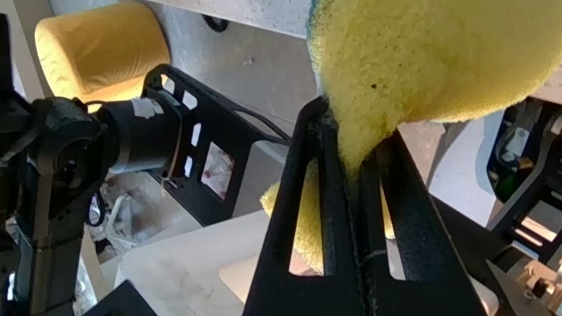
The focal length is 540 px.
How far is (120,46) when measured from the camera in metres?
2.29

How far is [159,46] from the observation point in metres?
2.41

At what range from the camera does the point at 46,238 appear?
523 mm

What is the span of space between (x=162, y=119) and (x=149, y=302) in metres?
0.36

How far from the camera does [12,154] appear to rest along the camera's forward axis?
19.27 inches

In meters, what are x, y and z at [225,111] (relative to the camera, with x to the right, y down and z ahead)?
(-0.064, -0.053, 0.621)

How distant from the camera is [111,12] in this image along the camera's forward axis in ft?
7.72

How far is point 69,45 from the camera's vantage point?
7.072ft

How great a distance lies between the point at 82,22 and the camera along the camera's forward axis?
2248 millimetres

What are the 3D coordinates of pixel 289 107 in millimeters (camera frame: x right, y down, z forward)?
(30, -182, 1945)

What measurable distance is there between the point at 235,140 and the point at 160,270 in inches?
11.09

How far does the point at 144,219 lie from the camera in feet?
12.44

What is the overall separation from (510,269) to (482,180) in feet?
2.12

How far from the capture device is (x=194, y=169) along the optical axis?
2.179ft

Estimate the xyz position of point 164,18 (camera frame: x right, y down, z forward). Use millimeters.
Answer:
(-522, -620, 2382)
